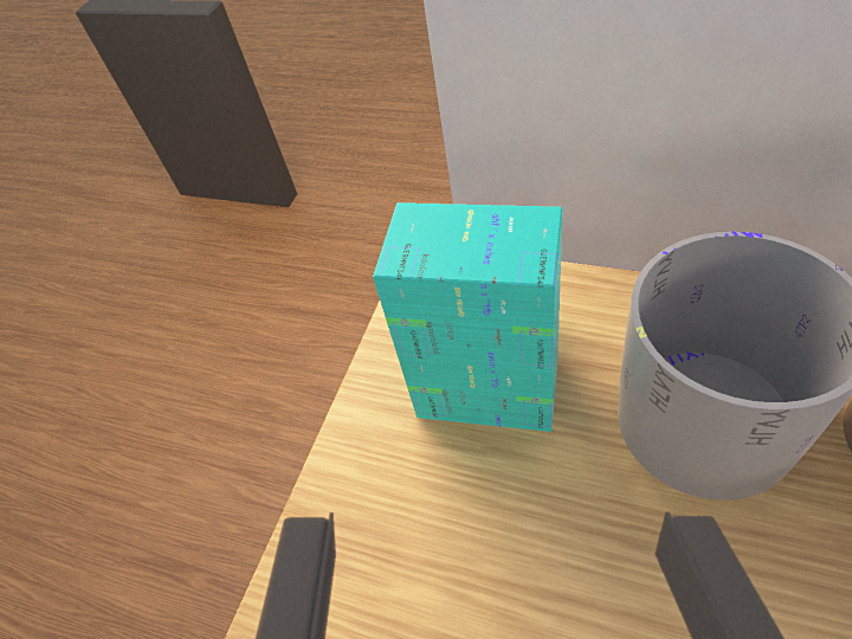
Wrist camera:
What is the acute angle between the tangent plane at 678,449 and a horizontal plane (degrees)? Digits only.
88

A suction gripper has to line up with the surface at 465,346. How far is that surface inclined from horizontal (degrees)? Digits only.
90

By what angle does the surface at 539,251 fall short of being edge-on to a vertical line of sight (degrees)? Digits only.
90

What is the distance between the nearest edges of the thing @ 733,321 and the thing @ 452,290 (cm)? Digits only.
3.3

